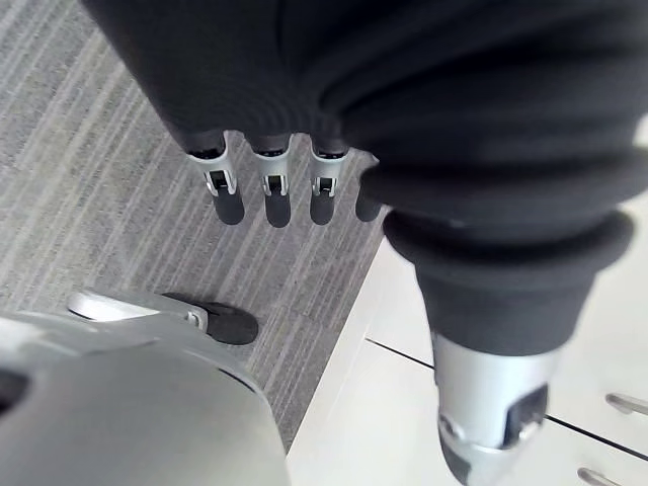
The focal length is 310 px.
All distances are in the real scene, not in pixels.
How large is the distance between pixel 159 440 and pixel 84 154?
1.747ft

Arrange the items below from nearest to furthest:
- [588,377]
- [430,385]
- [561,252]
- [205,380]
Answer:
[561,252] → [205,380] → [588,377] → [430,385]

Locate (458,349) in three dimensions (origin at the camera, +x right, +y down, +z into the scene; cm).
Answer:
(3.2, 2.5, 7.9)

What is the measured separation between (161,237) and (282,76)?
0.51 meters

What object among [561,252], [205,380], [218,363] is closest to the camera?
[561,252]

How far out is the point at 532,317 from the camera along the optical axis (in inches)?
2.66

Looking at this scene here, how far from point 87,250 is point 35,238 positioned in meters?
0.07

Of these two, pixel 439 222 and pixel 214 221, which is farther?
pixel 214 221

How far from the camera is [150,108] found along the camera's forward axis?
0.48 meters

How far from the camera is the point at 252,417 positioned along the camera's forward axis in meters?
0.12

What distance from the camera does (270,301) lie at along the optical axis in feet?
1.90

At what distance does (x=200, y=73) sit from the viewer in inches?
2.83

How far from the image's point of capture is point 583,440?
0.23 metres

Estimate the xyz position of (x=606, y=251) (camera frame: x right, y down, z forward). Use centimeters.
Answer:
(5.8, 0.0, 6.4)

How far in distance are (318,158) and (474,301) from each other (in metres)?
0.15

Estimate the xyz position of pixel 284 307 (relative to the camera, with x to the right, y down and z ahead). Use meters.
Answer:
(-0.095, 0.106, 0.589)

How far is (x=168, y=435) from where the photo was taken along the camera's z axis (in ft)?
0.28

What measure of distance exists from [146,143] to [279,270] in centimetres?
30.2

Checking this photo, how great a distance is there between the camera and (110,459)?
0.07 metres

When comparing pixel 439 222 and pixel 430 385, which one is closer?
pixel 439 222

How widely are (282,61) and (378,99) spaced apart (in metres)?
0.02

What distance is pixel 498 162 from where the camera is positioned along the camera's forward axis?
5.5 cm

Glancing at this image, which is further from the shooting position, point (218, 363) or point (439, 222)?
point (218, 363)
